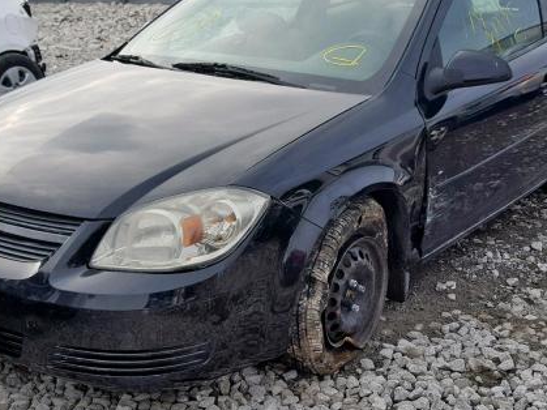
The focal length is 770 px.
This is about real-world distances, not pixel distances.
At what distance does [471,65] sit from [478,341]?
1.18 m

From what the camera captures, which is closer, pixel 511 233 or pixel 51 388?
pixel 51 388

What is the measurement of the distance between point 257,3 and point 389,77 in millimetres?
953

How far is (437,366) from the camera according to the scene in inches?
123

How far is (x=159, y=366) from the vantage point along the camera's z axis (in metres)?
2.45

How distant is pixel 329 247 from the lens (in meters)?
2.74

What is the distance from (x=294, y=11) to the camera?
3.57 metres

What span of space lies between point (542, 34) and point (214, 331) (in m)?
2.74

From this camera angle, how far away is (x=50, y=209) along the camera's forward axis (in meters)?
2.45

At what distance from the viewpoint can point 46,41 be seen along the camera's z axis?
1444cm

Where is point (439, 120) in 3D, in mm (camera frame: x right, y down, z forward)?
(705, -358, 3230)

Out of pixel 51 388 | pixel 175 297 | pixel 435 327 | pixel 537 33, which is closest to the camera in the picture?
pixel 175 297

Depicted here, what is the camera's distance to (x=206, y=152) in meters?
2.64

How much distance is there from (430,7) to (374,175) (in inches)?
37.2

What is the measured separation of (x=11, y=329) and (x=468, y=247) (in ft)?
8.79

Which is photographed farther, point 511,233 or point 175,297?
point 511,233

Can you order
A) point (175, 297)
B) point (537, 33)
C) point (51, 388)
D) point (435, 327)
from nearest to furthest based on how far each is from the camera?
point (175, 297)
point (51, 388)
point (435, 327)
point (537, 33)

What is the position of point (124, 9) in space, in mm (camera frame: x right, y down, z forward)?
(-4208, -5525, 21721)

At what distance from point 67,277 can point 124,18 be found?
56.0 feet

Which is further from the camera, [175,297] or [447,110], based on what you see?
[447,110]

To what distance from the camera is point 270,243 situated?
8.23 feet

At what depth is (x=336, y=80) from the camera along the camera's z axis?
3163 millimetres

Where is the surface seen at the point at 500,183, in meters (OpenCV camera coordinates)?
(1.15, -0.11, 3.85)
